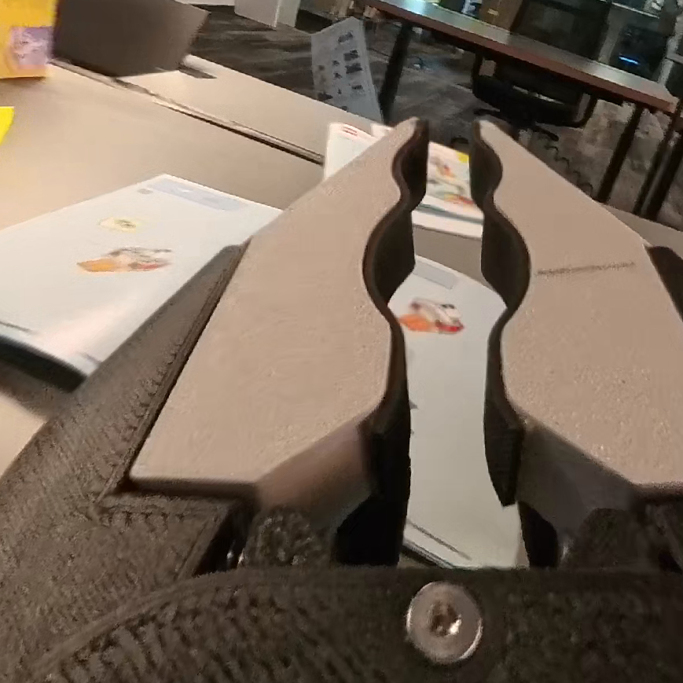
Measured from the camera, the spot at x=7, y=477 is 3.1in away.
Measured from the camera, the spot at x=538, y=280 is 3.4in away.
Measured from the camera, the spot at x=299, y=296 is 3.6in away.
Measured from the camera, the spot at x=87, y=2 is 23.6in away.
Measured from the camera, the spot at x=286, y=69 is 154.9in away.
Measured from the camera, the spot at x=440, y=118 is 151.2in away.
